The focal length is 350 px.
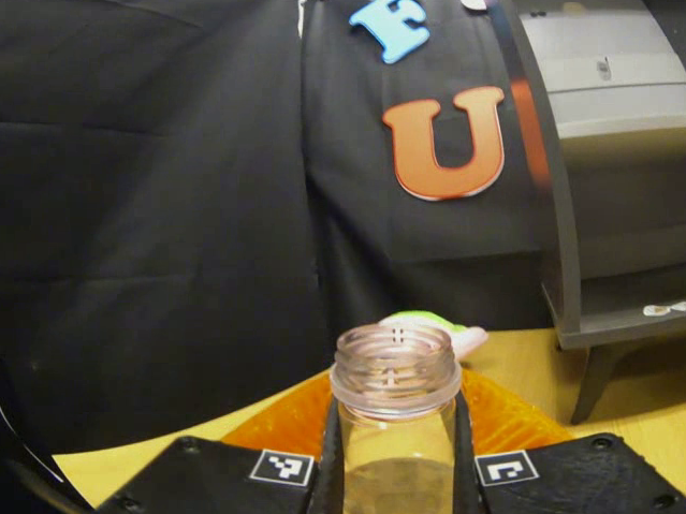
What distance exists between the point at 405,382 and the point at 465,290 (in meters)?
0.682

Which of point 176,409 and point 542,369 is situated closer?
point 542,369

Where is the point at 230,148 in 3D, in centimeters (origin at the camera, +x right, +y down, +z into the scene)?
(-29.5, -29.8, 79.9)

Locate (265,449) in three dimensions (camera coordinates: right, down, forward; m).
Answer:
(-0.027, 0.068, 0.091)

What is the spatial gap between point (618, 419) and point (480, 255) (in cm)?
50.8

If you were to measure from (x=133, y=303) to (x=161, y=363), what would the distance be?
162 millimetres

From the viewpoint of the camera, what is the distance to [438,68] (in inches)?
28.80

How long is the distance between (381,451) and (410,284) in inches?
29.04

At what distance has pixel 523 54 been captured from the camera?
22.0 cm

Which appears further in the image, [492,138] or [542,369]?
[492,138]

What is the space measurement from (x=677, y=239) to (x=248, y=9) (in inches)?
49.30

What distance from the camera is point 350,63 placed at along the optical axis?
0.878 meters

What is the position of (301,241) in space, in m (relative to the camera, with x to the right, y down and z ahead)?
(-0.114, -0.044, 0.928)

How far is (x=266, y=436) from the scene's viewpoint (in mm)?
99

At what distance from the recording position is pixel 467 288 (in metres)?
0.730

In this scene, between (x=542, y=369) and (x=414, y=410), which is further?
(x=542, y=369)

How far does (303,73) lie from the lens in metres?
0.950

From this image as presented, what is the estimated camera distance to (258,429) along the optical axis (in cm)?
10.3

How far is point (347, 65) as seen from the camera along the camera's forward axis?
2.895 feet

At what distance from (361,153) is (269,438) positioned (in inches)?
33.65

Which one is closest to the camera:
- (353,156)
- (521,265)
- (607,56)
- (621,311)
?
(621,311)

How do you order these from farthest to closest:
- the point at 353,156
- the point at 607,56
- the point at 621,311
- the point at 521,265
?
the point at 353,156, the point at 521,265, the point at 607,56, the point at 621,311

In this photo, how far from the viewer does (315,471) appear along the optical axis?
2.94 inches
